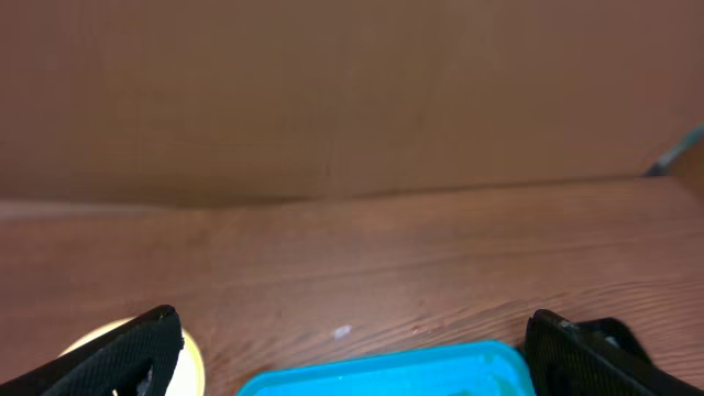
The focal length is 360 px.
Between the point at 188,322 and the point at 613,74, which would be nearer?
the point at 188,322

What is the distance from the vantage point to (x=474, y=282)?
615mm

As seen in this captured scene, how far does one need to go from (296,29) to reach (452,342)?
1.594ft

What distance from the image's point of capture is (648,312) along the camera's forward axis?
0.621 m

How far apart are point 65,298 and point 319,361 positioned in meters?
0.373

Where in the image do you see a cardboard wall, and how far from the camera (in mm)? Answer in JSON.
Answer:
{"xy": [352, 99], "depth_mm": 518}

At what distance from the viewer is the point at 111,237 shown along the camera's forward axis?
0.576 m

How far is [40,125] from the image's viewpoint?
1.516 feet

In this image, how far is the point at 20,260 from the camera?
0.530 meters

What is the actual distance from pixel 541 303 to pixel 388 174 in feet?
1.132

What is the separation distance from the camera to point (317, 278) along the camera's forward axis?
0.579 metres

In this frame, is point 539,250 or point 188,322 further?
point 539,250

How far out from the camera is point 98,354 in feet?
0.218

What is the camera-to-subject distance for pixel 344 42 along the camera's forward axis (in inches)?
17.57

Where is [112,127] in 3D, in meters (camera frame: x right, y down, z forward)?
(-0.327, -0.098, 0.481)

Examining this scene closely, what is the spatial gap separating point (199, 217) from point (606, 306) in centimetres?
73.0

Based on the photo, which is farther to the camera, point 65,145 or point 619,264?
point 619,264

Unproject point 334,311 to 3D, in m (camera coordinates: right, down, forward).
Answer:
(-0.029, 0.172, 0.546)
